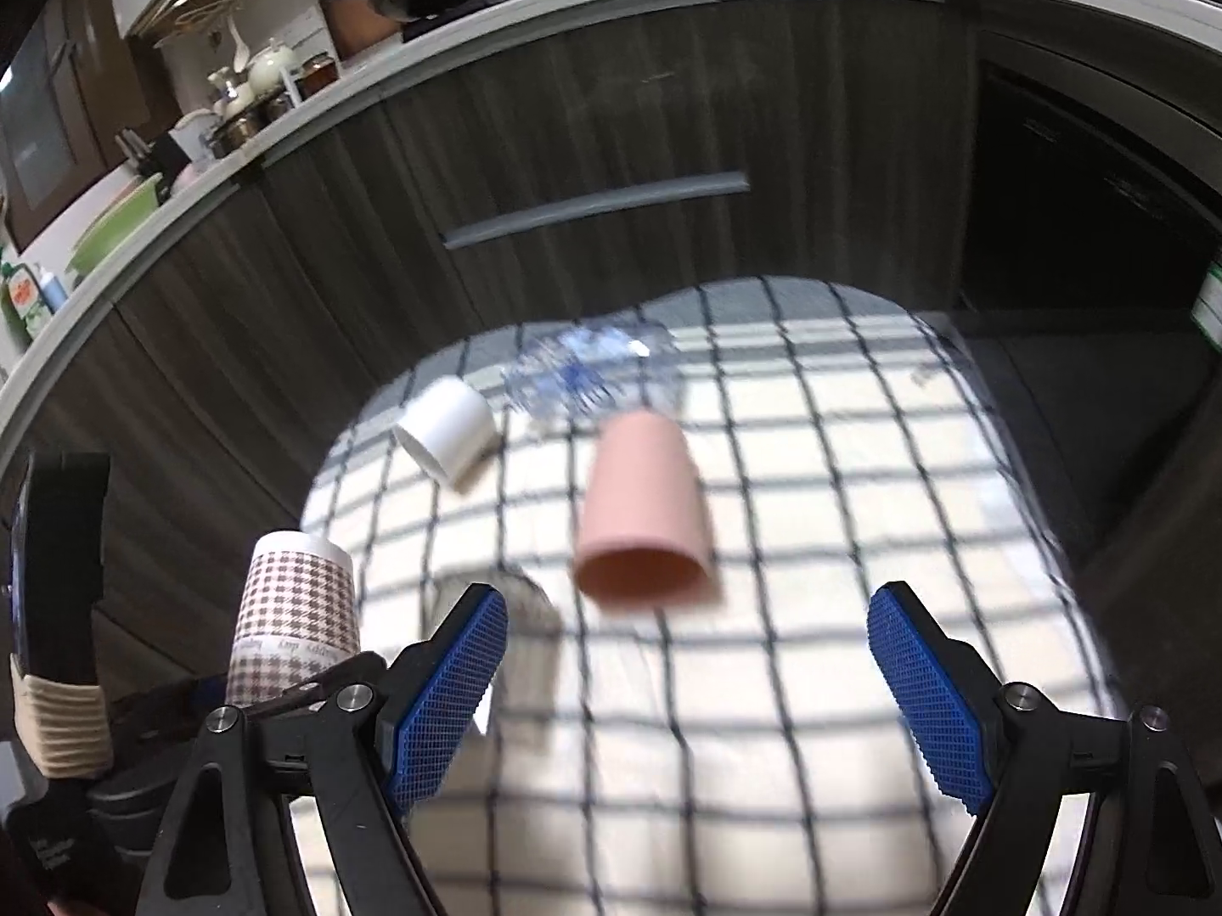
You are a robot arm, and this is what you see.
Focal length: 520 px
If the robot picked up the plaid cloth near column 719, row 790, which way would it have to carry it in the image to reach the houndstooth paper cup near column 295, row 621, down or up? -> up
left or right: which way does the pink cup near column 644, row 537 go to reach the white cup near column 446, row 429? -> left
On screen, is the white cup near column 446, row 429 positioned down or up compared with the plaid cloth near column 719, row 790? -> up
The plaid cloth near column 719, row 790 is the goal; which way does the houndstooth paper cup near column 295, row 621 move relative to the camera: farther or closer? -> farther
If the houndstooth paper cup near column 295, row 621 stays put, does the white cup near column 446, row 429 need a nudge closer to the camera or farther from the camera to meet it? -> closer
